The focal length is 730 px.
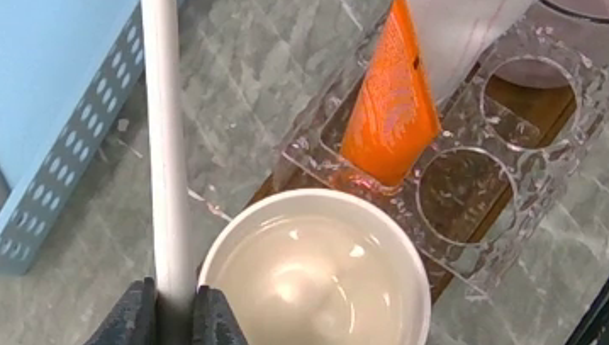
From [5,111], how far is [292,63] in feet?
0.530

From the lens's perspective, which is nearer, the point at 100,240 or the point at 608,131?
the point at 100,240

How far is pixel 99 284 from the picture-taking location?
37.7cm

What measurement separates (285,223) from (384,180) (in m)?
0.041

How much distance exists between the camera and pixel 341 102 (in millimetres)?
292

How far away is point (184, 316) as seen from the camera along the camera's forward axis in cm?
12.4

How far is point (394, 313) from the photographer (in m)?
0.265

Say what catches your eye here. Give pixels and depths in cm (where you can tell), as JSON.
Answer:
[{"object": "thin whitish plastic toothbrush", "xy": [162, 60], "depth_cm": 12.2}, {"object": "cream cup", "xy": [318, 298], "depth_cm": 27.7}, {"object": "clear holder", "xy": [513, 169]}, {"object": "flat orange toothpaste tube", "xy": [392, 102], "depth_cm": 24.5}]

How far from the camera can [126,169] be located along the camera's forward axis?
39.2 cm

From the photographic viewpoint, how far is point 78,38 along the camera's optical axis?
0.406 metres

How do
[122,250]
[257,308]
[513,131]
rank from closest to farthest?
[257,308] < [513,131] < [122,250]

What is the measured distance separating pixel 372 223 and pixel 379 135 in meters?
0.032

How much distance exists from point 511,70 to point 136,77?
0.196 metres

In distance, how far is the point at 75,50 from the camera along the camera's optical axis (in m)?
0.405

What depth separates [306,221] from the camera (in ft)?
0.893

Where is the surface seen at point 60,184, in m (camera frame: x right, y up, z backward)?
(-0.123, -0.006, -0.357)

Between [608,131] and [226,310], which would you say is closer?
[226,310]

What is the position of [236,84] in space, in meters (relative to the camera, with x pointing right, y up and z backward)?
(-0.039, 0.048, -0.407)
